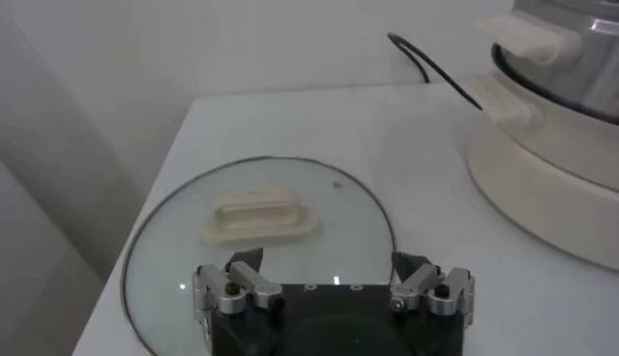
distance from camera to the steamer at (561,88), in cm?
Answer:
26.5
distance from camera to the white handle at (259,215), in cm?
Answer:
30.8
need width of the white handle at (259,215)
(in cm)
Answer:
4.5
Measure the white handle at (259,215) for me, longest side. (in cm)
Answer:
10.0
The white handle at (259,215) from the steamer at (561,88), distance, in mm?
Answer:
286
